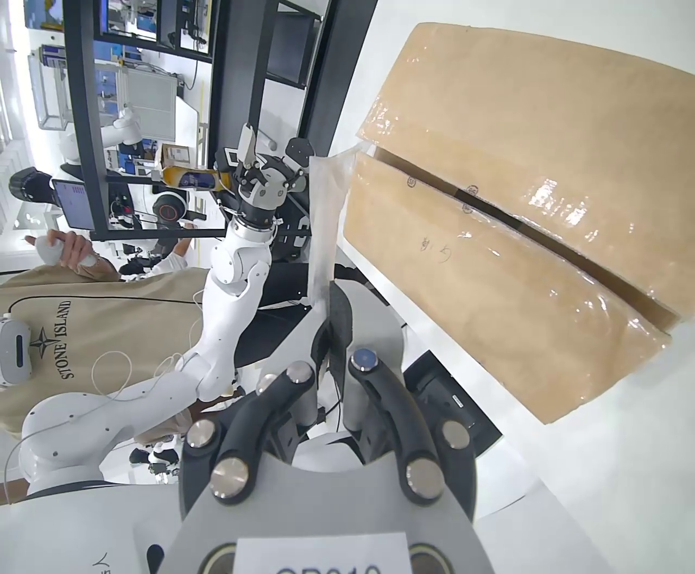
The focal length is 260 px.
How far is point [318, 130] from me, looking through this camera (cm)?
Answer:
92.9 centimeters or so.
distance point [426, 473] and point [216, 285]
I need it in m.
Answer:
~0.540 meters
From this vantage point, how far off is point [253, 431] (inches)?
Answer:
I'd say 2.6 inches.
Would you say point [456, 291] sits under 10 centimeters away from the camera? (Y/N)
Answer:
N
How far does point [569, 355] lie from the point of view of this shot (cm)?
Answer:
Point [569, 355] sits about 18.7 centimeters away.
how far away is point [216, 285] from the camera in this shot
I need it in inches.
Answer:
Estimated at 20.6 inches.
